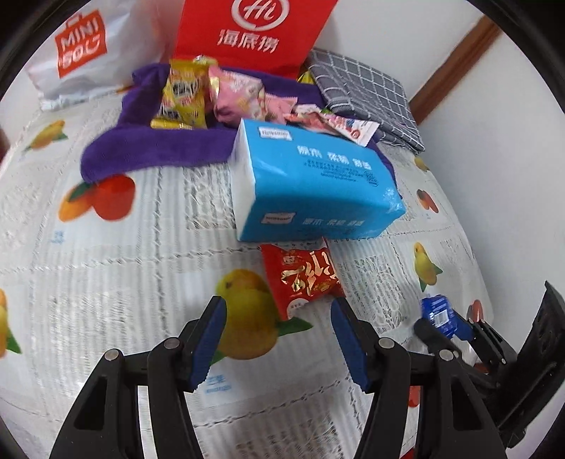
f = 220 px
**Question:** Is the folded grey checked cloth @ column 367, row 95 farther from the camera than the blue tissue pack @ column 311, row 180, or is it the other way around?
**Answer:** the folded grey checked cloth

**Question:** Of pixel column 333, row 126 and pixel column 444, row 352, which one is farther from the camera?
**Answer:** pixel column 333, row 126

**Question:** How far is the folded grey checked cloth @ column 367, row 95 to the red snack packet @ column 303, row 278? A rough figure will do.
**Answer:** 0.45 meters

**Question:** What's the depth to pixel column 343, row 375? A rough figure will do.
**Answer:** 0.14 meters

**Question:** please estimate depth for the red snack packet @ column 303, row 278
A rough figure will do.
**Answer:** 0.15 meters

